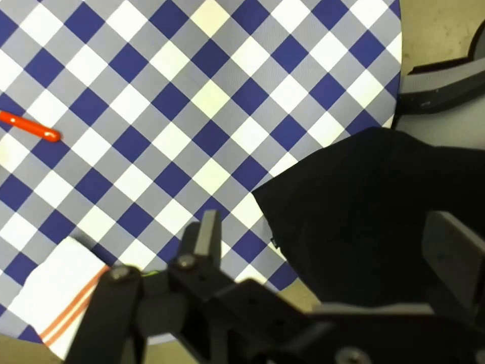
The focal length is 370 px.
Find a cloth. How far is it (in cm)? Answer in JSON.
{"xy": [50, 304], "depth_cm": 54.7}
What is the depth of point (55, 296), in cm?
54.8
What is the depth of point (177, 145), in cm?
56.4
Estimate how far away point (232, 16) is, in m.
0.541
